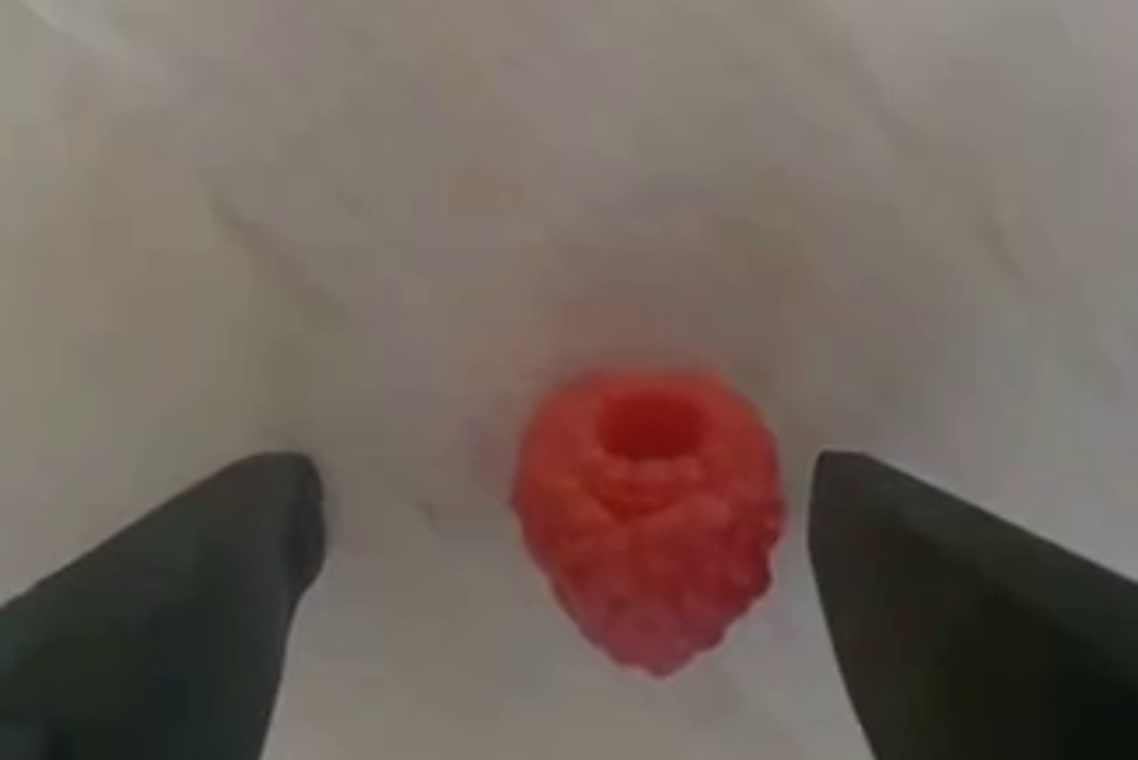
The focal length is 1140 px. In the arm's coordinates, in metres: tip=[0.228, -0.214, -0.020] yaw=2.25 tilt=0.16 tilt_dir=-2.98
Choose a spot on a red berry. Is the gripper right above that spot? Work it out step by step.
Red berry: at (649, 513)
Spot straight below the gripper: (548, 537)
Offset right in the image: about 0.004 m
Offset up in the image: about 0.011 m
Image right, in the arm's axes = (cos(yaw), sin(yaw)) = (cos(2.25), sin(2.25)) = (-0.628, 0.778)
Image up, in the arm's axes = (-sin(yaw), cos(yaw)) = (-0.778, -0.628)
Move = offset right * image right + offset up * image up = 0.004 * (-0.628, 0.778) + 0.011 * (-0.778, -0.628) = (-0.011, -0.004) m
Target = tip + move = (0.228, -0.214) + (-0.011, -0.004) = (0.217, -0.218) m
Distance to move = sqrt((-0.011)^2 + (-0.004)^2) = 0.012 m
Lined up (within 0.02 m)? 0.012 < 0.02, so yes
